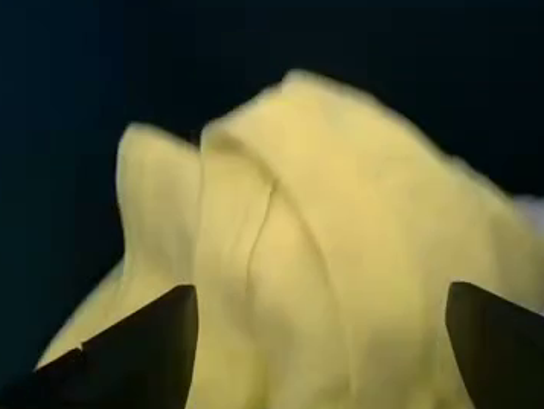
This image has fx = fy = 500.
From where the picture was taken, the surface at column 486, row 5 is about 7.9 in away.
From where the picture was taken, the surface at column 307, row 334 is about 5.7 in away.
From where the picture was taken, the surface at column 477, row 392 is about 3.6 in away.
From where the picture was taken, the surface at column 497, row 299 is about 3.7 in away.
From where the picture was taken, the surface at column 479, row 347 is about 3.6 in away.
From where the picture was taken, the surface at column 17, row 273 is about 8.0 in away.
